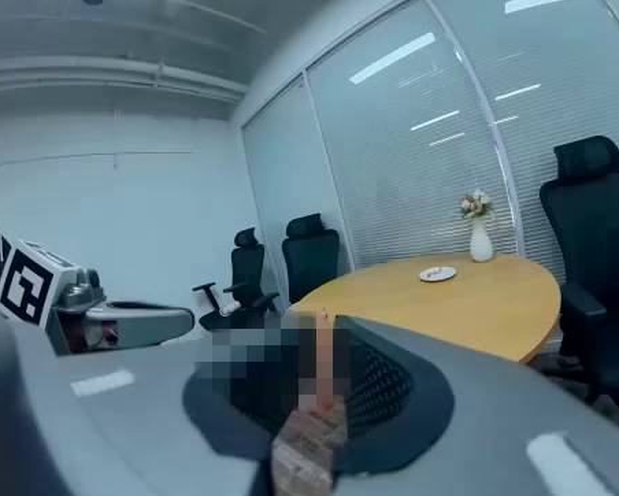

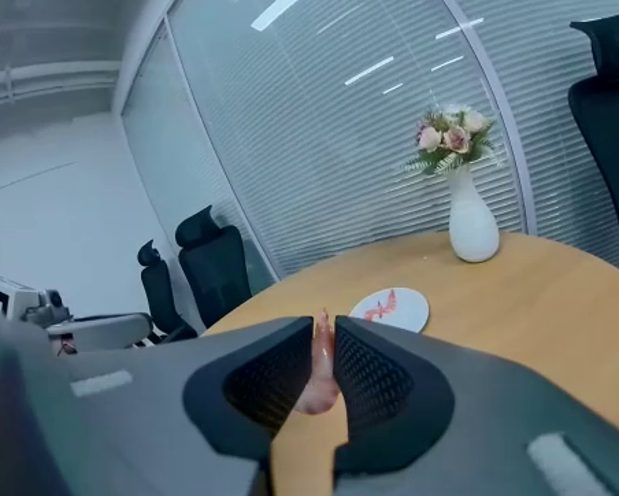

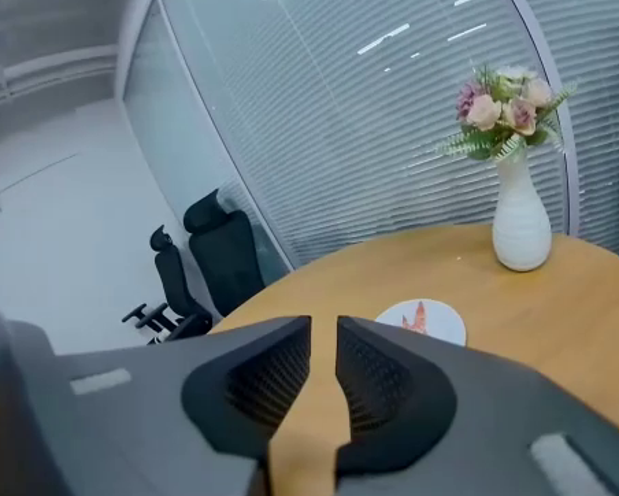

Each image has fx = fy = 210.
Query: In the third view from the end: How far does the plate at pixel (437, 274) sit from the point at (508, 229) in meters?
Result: 0.52
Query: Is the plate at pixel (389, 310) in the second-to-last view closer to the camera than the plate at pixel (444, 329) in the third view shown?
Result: no
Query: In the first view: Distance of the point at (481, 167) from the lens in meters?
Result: 0.81
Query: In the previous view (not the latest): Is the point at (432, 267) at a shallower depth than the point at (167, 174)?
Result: yes
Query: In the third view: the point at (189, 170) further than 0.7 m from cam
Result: yes
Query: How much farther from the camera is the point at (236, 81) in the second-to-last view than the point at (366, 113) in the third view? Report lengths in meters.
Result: 0.21
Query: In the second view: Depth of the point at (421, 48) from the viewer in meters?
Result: 0.36
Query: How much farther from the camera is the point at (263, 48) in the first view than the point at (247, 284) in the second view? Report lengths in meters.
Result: 0.57
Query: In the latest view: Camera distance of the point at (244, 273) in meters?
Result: 0.99
